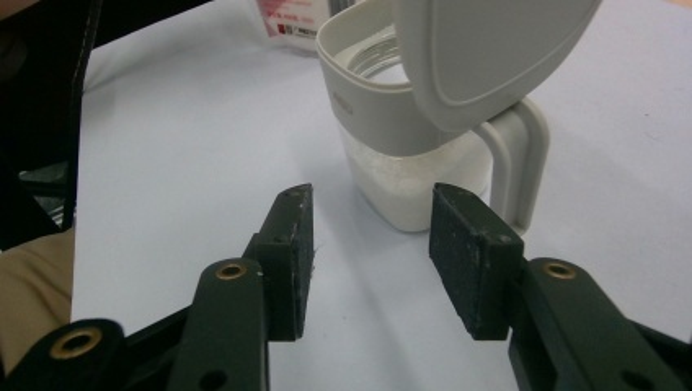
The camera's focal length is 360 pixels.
Query: which of the point at <199, 105> and the point at <472, 163> does the camera see from farther away
1: the point at <199, 105>
2: the point at <472, 163>
Result: 1: the point at <199, 105>
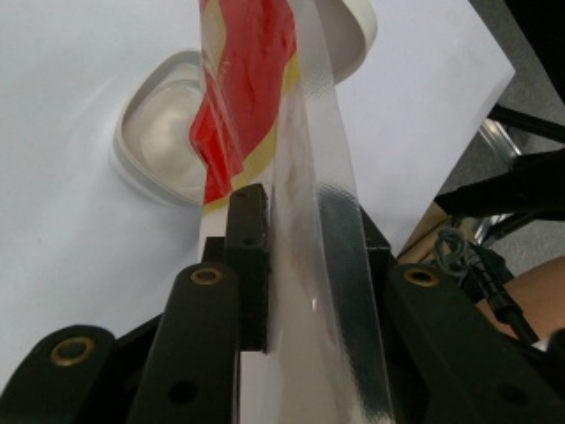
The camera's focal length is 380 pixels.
Query: which of the point at <262, 269> and the point at <481, 68> does the camera see from farther away
1: the point at <262, 269>
2: the point at <481, 68>
Result: 2: the point at <481, 68>
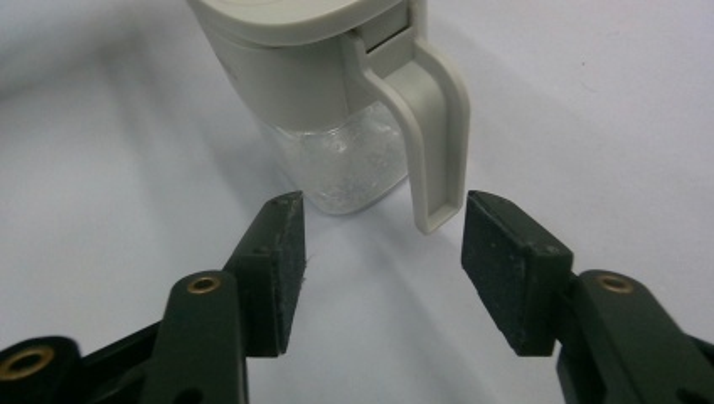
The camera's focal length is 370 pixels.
Query: which of the point at <672, 211> and the point at <245, 21> does the camera see from farther away
1: the point at <245, 21>
2: the point at <672, 211>
Result: 2: the point at <672, 211>
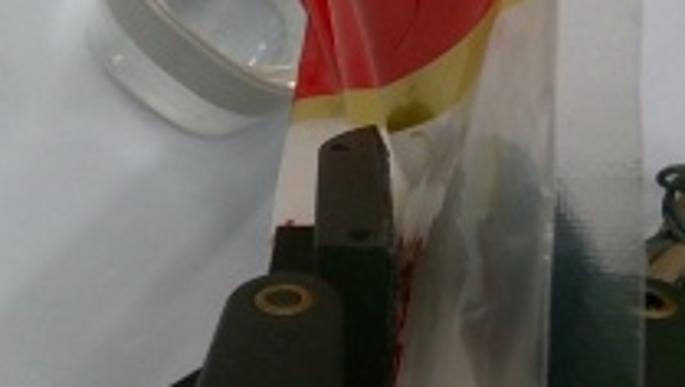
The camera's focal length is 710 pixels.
Query: which of the point at <257, 382> and the point at <683, 103> does the camera see from farther away
1: the point at <257, 382>
2: the point at <683, 103>
Result: 2: the point at <683, 103>
